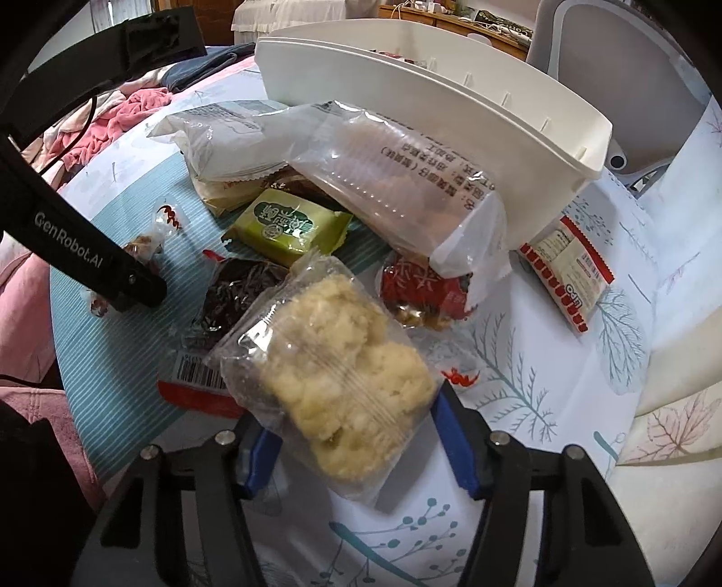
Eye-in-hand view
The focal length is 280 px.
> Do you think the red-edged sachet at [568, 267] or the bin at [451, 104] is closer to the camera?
Looking at the red-edged sachet at [568, 267] and the bin at [451, 104], the camera sits closer to the bin.
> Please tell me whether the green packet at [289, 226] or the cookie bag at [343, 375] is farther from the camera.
Comparing how far the green packet at [289, 226] and the cookie bag at [343, 375] are from the camera, the farther is the green packet.
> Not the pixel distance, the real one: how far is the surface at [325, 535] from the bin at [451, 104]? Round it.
The surface at [325, 535] and the bin at [451, 104] sit about 23 centimetres from each other.
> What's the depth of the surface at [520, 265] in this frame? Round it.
The image puts the surface at [520, 265] at a depth of 16 centimetres.
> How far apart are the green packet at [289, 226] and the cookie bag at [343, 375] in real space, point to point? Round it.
The direct distance between the green packet at [289, 226] and the cookie bag at [343, 375] works out to 9 centimetres.
